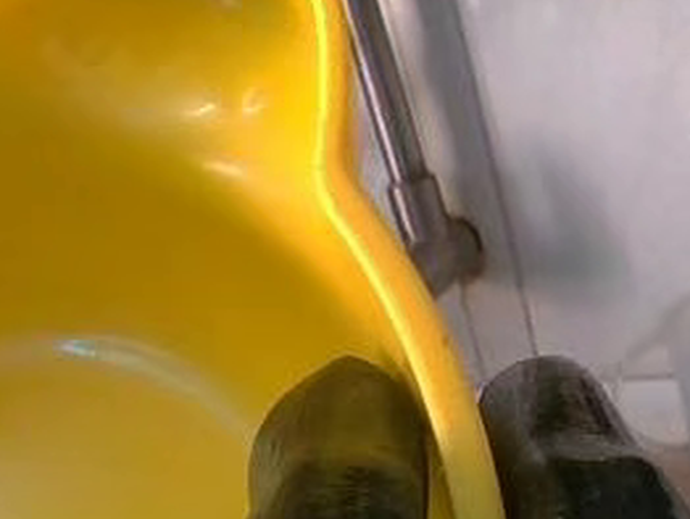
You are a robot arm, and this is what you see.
(1) How far does point <470, 499> lie from the point of view of this shot (millimeters)?
Solution: about 72 millimeters
(2) So how far is point <119, 164> from point <470, 499> (millimeters)?
Solution: about 66 millimeters
(3) If I'm looking through this camera, how far away is point <541, 172> (millimeters)?
Solution: about 456 millimeters
(4) Give the depth of point <119, 164> relative to the camera. Measure in millimeters.
Solution: about 121 millimeters
(5) please estimate depth for point <459, 67>
Measure in millimeters.
Solution: about 459 millimeters
